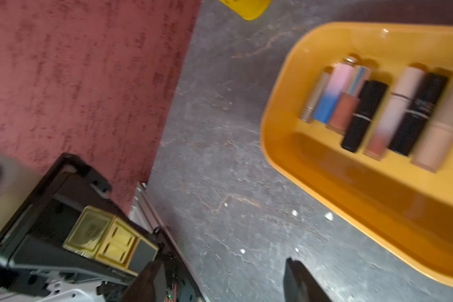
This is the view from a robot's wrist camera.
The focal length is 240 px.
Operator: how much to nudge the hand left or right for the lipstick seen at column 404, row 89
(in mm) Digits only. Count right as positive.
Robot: 181
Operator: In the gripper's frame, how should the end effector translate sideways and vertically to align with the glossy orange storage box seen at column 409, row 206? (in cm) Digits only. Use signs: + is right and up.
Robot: (18.3, -7.4)
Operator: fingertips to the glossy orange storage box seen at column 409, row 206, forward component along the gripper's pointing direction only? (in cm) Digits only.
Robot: 12.3
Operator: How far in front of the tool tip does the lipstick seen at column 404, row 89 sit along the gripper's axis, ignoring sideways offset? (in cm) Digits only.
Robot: 17.4
